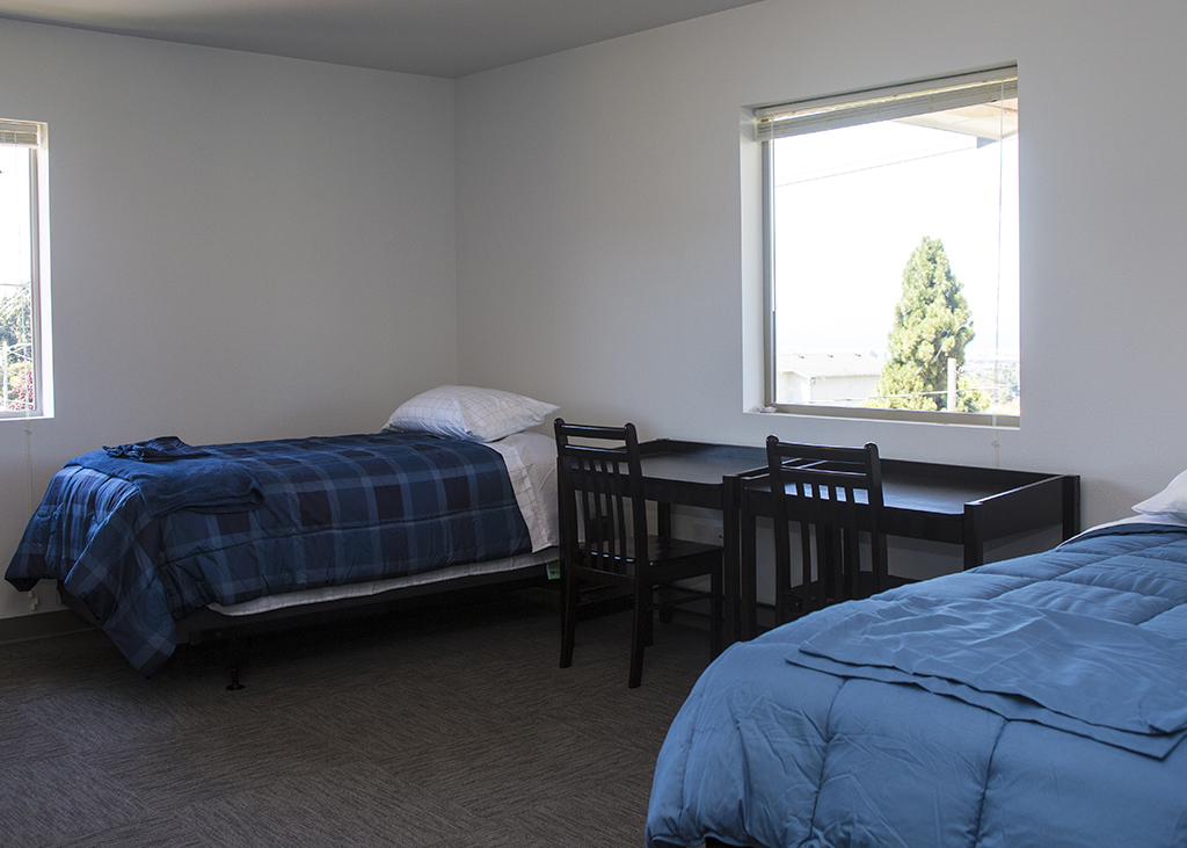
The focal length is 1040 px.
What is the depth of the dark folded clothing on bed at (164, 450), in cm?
376.2
